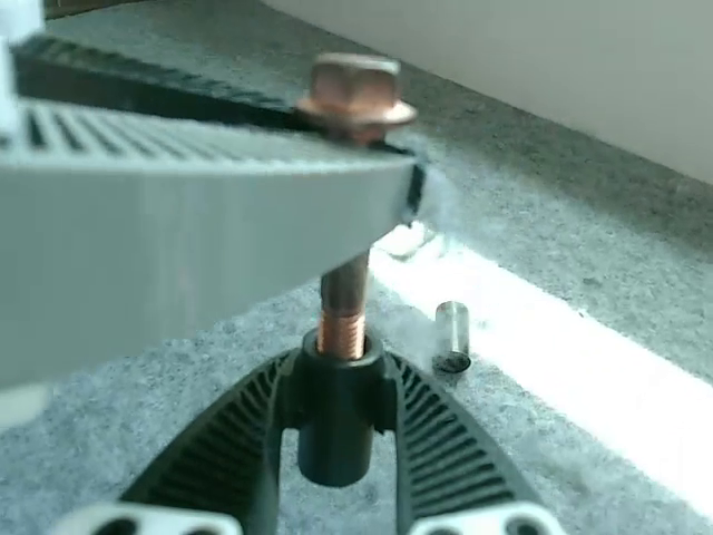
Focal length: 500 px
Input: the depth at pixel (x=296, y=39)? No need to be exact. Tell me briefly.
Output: Approximately 56 centimeters.
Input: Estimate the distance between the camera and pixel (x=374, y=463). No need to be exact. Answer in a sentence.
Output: Pixel (x=374, y=463) sits about 22 centimeters away.
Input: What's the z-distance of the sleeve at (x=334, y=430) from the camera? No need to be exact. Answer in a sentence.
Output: The camera is 11 centimeters from the sleeve at (x=334, y=430).
